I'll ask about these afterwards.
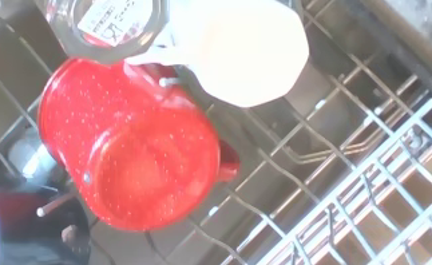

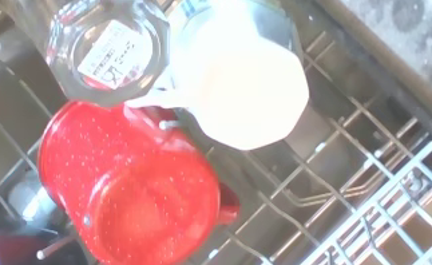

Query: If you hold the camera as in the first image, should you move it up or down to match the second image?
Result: up
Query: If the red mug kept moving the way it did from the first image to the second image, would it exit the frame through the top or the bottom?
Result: the bottom
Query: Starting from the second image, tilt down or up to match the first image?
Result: down
